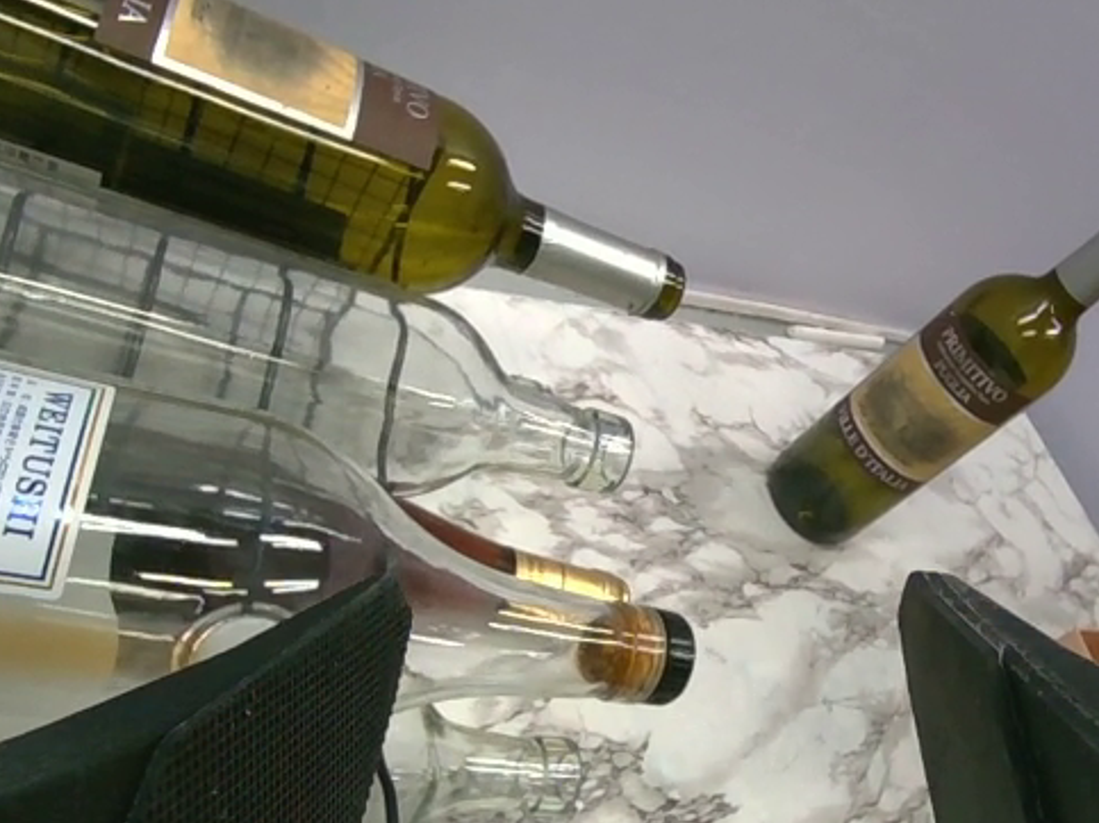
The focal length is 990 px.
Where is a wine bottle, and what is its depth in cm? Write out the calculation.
Location: (988, 355)
Opposite edges: (945, 310), (1026, 405)
Size in the image = √((1026 - 945)² + (405 - 310)²) = 125 px
True size ≈ 7.0 cm
Distance from the camera = focal length × true size / size in the image = 990 × 7.0 / 125 = 55.4 cm
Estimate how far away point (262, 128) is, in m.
0.31
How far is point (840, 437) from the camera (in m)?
0.60
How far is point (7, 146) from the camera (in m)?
0.29
